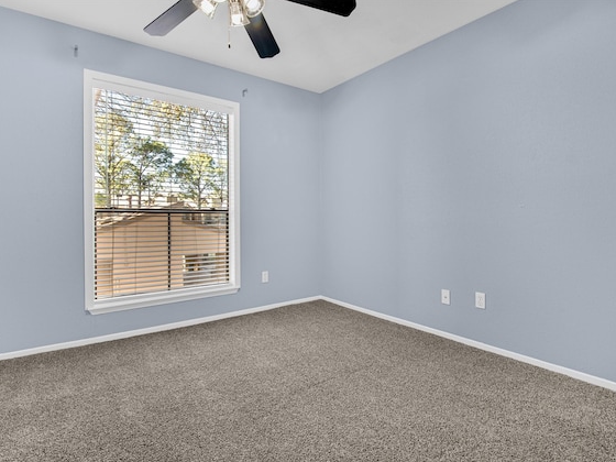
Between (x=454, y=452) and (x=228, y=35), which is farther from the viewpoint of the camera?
(x=228, y=35)

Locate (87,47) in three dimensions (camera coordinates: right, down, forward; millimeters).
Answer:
(-1743, -1447, 2795)

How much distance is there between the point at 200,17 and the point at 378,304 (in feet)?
9.59

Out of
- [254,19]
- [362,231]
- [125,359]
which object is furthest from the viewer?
[362,231]

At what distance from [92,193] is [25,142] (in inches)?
21.2

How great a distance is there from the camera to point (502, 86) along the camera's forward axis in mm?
2530

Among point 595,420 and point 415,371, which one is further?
point 415,371

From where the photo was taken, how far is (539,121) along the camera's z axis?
2.33m

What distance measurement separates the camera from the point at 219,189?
3574mm

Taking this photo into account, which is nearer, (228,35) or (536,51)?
(536,51)

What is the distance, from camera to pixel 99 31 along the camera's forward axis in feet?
9.27

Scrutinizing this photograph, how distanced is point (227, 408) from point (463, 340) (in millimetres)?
1913

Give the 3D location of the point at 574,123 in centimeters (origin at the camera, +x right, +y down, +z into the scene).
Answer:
(165, -66, 217)

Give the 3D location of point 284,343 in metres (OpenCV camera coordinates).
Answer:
(-0.19, 0.90, 2.82)

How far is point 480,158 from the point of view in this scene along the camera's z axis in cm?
267

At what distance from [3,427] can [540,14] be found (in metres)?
3.85

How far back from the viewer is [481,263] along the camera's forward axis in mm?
2681

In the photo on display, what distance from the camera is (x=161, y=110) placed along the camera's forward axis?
125 inches

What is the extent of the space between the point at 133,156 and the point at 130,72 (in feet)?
2.32

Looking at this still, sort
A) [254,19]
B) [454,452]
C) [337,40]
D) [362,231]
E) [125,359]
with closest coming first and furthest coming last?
1. [454,452]
2. [254,19]
3. [125,359]
4. [337,40]
5. [362,231]

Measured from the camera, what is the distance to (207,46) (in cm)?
308

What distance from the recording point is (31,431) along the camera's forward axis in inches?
64.7

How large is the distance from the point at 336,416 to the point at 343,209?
2.50 m
